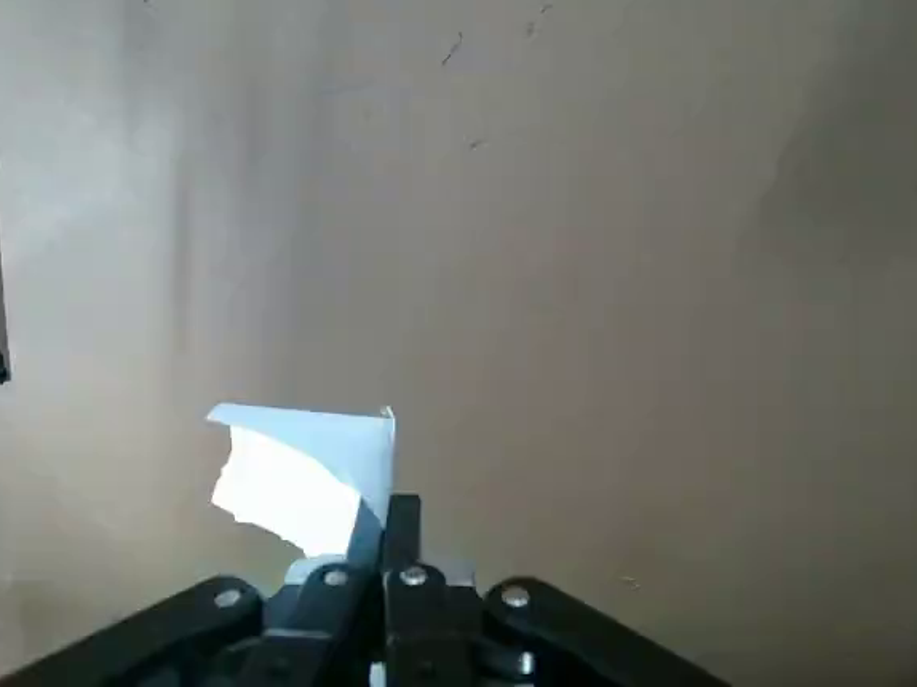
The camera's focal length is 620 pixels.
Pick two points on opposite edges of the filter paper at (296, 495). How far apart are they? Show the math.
Physical size ≈ 4.3 cm
Endpoints: (294, 545), (302, 411)
Size in pixels = √((302 − 294)² + (545 − 411)²) = 134 px
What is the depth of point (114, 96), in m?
0.409
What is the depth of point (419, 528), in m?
0.128
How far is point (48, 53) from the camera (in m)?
0.401
